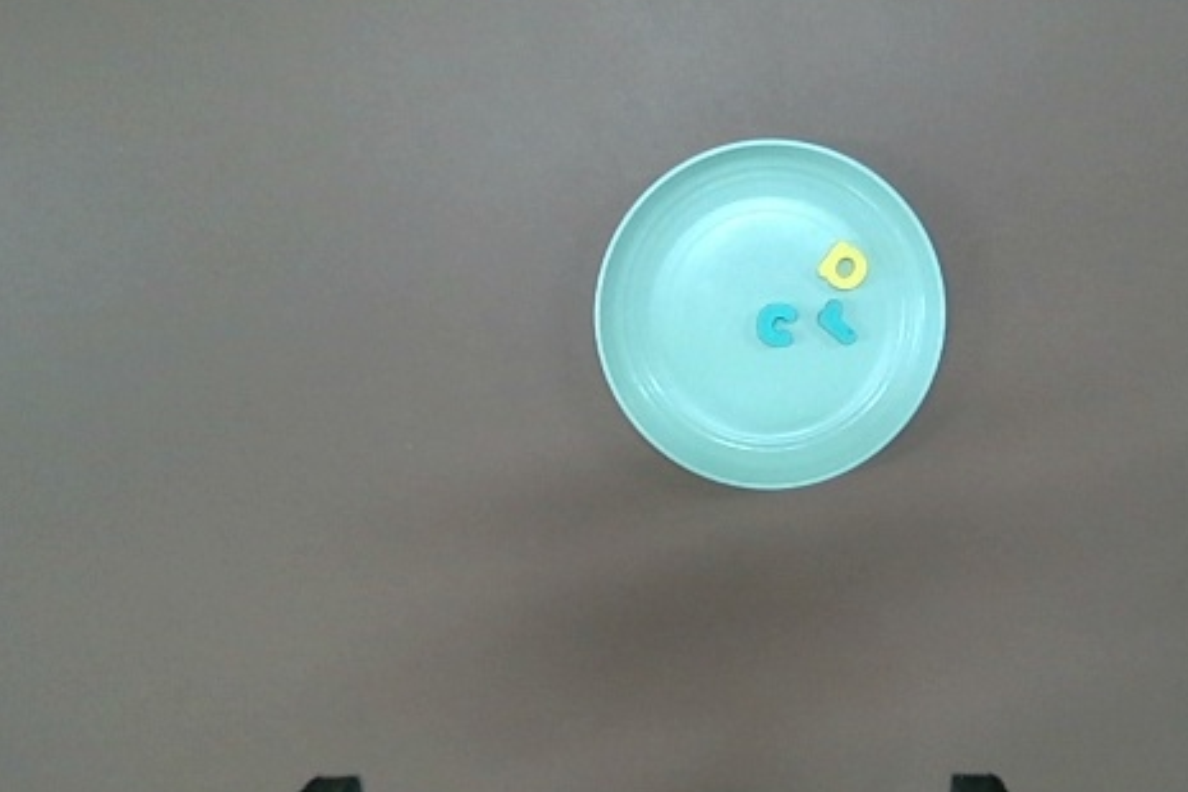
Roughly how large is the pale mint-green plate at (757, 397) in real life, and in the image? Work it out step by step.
Physical size ≈ 19.6 cm
Opposite edges: (596, 314), (944, 314)
Size in pixels = 944 − 596 = 348 px
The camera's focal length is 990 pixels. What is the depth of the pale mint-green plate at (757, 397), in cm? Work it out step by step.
Depth = focal length × physical size ÷ size in pixels = 990 × 19.6 ÷ 348 = 55.8 cm
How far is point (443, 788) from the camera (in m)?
0.638
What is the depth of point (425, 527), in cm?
60.4
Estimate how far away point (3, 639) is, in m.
0.615
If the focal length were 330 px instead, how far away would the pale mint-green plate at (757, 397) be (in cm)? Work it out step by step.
Depth = focal length × physical size ÷ size in pixels = 330 × 19.6 ÷ 348 = 18.6 cm
